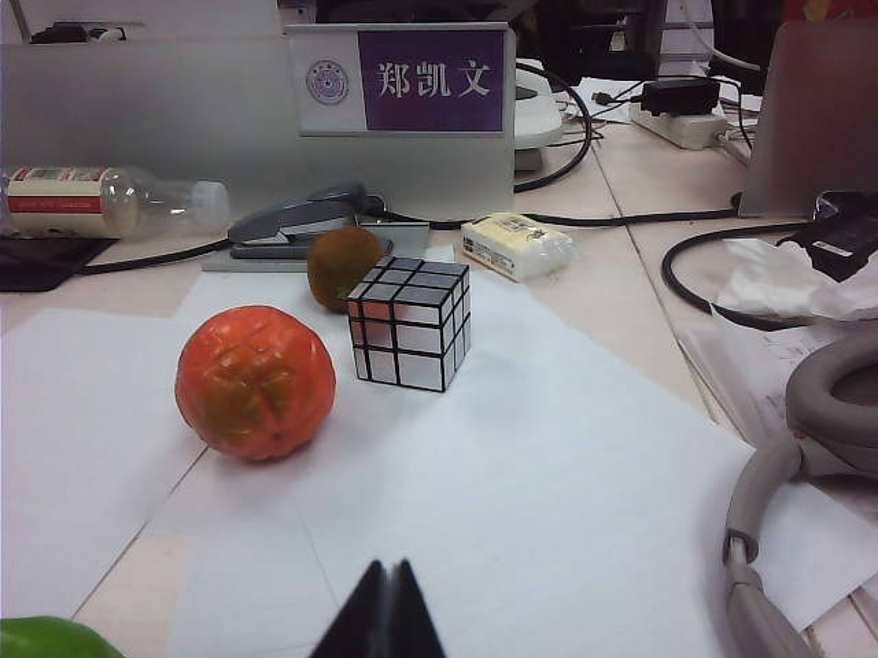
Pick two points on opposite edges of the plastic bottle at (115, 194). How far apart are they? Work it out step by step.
True size ≈ 6.2 cm
Edge pixels: (115, 167), (115, 237)
Apparent size = 237 - 167 = 70 px
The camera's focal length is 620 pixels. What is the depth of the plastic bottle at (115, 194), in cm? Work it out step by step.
Distance from the camera = focal length · true size / apparent size = 620 · 6.2 / 70 = 54.9 cm
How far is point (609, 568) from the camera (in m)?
0.258
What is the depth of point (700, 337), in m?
0.405
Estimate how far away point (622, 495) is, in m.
0.291
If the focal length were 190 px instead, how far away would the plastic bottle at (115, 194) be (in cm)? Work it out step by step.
Distance from the camera = focal length · true size / apparent size = 190 · 6.2 / 70 = 16.8 cm
